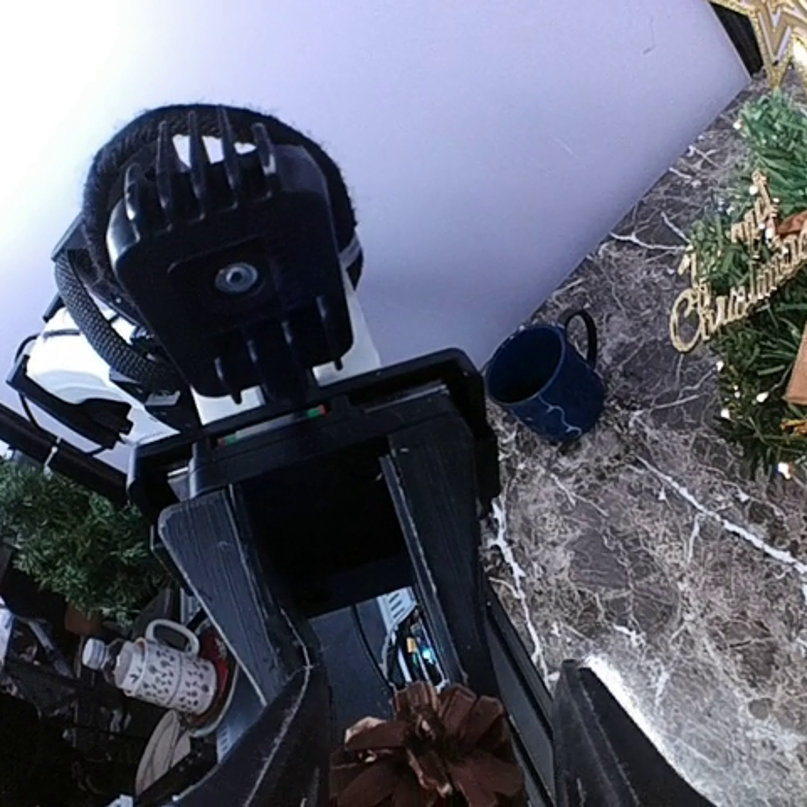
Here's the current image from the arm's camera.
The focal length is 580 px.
gripper tip distance to the gold star at pixel (797, 32) (metres) = 0.222
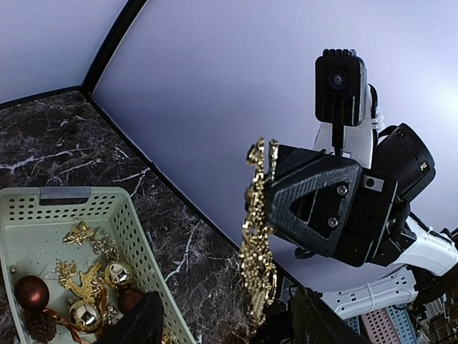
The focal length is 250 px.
gripper tip distance to the basket at pixel (37, 215) (metres) = 0.339
